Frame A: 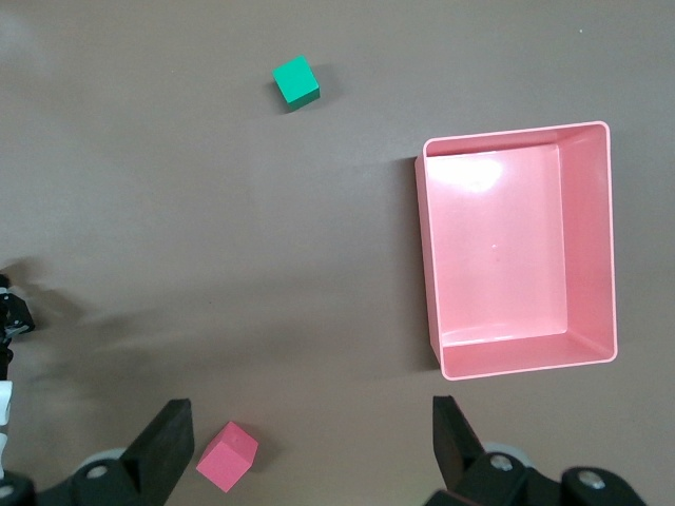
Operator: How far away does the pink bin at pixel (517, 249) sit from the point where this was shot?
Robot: It's 63.0 cm away.
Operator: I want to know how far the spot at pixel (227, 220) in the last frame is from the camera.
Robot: Roughly 61.8 cm from the viewpoint.
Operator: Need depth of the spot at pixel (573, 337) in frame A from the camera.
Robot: 62.4 cm or so.
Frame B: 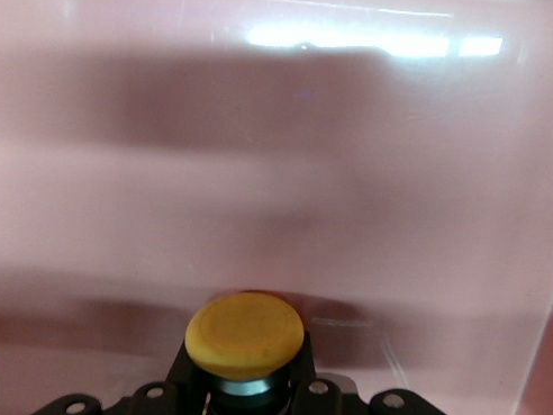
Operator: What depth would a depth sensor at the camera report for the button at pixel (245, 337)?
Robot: Its depth is about 14.1 cm.
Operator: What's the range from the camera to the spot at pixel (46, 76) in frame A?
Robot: The spot at pixel (46, 76) in frame A sits about 58.8 cm away.
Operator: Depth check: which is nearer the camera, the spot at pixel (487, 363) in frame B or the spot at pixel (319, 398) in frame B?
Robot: Looks like the spot at pixel (319, 398) in frame B.
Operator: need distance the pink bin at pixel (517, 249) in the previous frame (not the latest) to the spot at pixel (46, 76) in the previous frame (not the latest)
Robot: Roughly 74.6 cm.
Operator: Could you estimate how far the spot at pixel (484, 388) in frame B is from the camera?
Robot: Maybe 16.7 cm.
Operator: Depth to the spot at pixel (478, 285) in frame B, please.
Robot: 15.4 cm or so.
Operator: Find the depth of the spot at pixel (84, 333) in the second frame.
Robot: 17.6 cm.
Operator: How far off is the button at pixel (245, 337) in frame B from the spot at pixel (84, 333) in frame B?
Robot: Approximately 7.7 cm.
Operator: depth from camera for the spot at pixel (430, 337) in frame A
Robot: Around 62.3 cm.
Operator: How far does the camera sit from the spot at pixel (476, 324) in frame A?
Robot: Its depth is about 64.3 cm.
